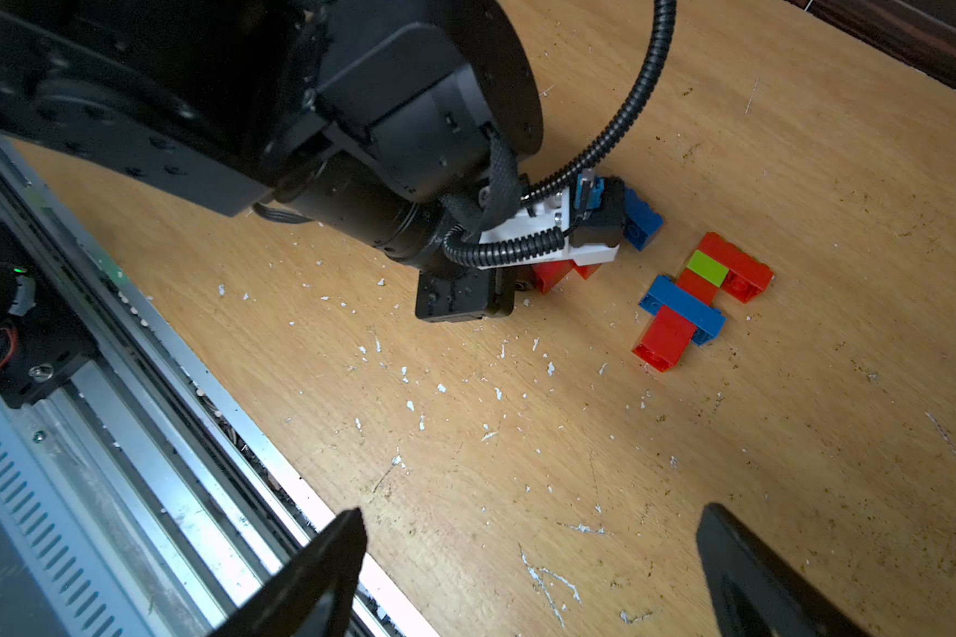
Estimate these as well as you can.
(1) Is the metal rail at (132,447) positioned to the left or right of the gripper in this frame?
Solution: Left.
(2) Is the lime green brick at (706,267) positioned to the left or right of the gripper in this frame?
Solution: Right.
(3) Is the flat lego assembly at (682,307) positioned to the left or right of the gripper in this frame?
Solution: Right.
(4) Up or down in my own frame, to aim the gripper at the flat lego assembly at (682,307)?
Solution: Down.
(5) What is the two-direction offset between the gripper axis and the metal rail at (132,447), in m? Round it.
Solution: Left 0.33 m, down 0.14 m.
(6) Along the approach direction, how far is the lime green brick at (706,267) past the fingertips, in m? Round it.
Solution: 0.23 m.
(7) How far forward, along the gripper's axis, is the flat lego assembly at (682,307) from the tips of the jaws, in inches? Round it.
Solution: 8 in.
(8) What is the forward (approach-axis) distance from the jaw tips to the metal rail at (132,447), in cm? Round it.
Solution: 17 cm.
